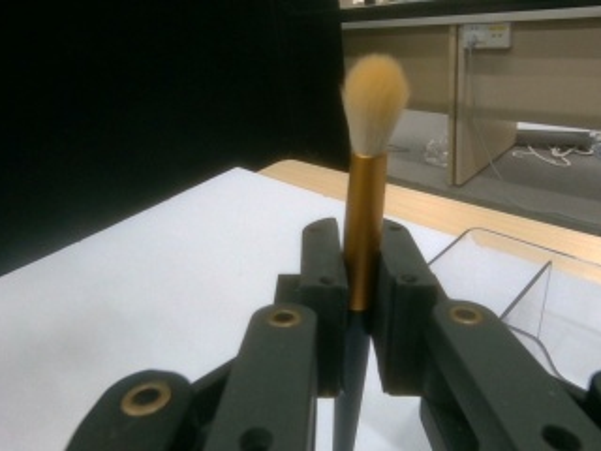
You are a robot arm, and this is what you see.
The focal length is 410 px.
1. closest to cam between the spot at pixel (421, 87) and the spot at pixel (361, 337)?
The spot at pixel (361, 337)
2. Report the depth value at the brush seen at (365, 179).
Approx. 85 mm
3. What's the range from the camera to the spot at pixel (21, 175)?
Approx. 892 mm
